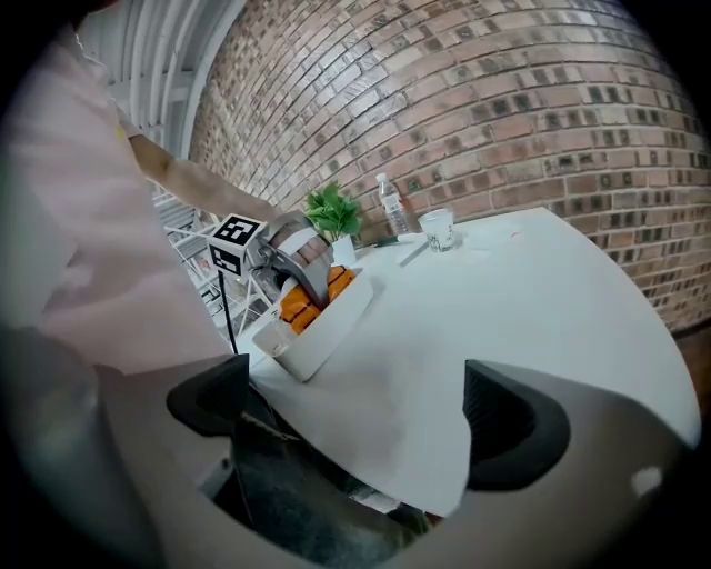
Prompt: In this picture, how far from the camera is point (302, 399) (meters)?
Response: 0.160

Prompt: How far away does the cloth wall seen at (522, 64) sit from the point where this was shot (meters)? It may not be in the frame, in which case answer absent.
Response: absent

Prompt: Locate the potted plant with one point. It may not be in the frame, in which case answer absent.
Response: (334, 209)

Prompt: Is point (463, 185) nearer than 0.72 m to the camera or not? Yes or no?
Response: yes

Prompt: Can you see the white table? Yes or no?
Response: yes

Prompt: Distance of the container seen at (323, 328) from the lens (meters)? It may not be in the frame, in which case answer absent.
Response: 0.203

Prompt: Where in the image can you see the cup? It may not be in the frame, in which case answer absent.
Response: (440, 231)

